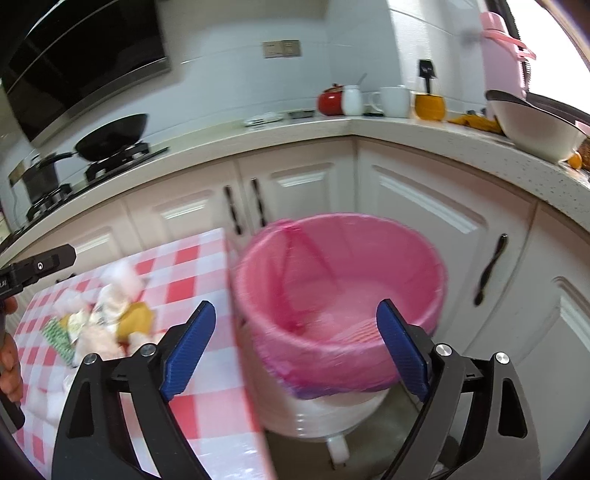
Could you check if pixel (326, 226) is closer to the camera than 80cm? Return a boolean.
Answer:
True
Could you check if pixel (238, 97) is closer to the camera than 180cm? Return a boolean.
Answer:
True
Could you check if pixel (245, 277) is closer to the camera than 40cm? Return a boolean.
Answer:
True
